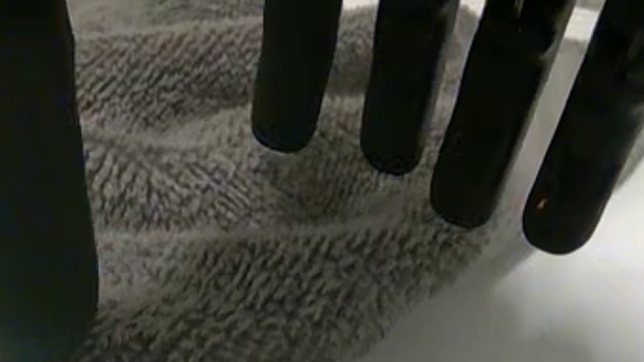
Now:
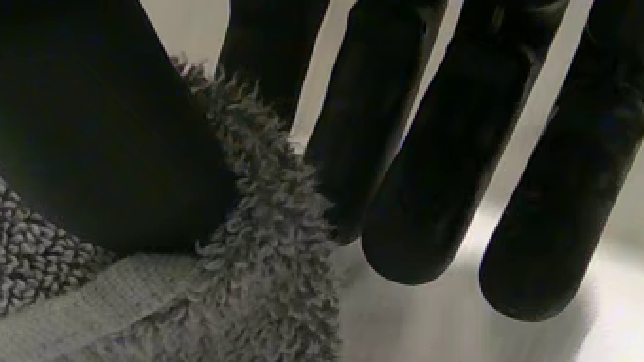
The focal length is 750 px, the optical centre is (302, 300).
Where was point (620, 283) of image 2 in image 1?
out of view
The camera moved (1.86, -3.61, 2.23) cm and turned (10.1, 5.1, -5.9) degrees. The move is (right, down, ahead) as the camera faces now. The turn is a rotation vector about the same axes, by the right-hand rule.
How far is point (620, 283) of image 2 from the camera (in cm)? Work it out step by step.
In image 1: out of view, so can't triangulate
Estimated depth ≈ 55.1 cm
